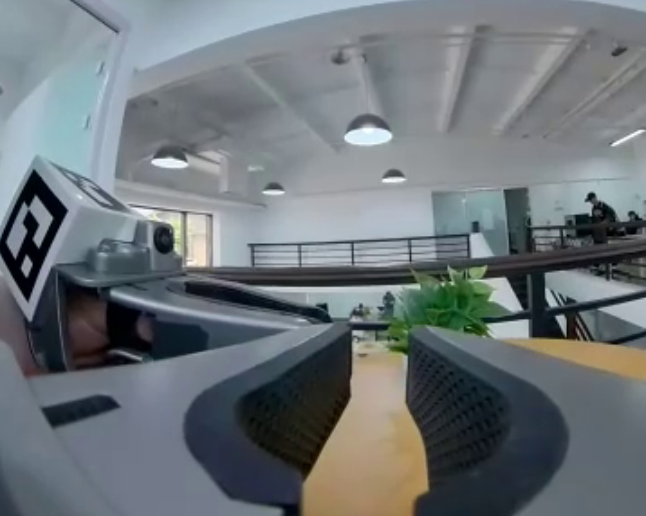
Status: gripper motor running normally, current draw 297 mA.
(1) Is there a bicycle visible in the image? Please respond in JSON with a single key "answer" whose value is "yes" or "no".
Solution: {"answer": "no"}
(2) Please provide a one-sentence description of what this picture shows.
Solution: A wide-angle view from a gripper shows its two dark textured jaws in front of a wooden surface and a green plant, with another gripper-like device bearing a black-and-white marker cube on the left, and a bright interior with railings and hanging dome lamps beyond.
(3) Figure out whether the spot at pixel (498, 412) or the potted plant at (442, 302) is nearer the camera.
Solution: The spot at pixel (498, 412)
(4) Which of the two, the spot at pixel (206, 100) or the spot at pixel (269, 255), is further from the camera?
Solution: The spot at pixel (269, 255)
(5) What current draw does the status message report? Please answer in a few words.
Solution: 297 mA
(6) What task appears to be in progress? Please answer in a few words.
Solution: Unclear; open gripper facing a plant
